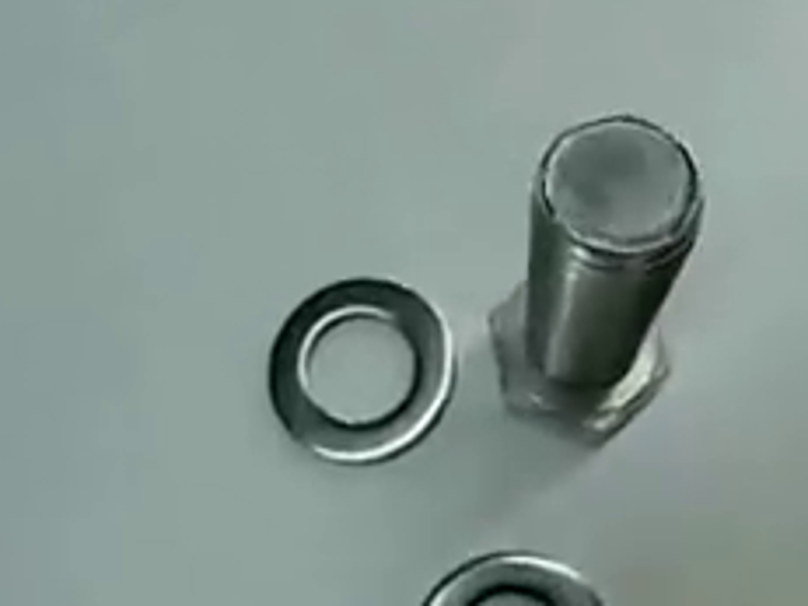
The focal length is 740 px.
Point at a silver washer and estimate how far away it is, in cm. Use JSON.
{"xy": [337, 439], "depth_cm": 13.8}
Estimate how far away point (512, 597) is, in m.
0.130
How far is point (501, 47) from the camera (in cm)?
16.5
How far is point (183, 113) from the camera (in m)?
0.161
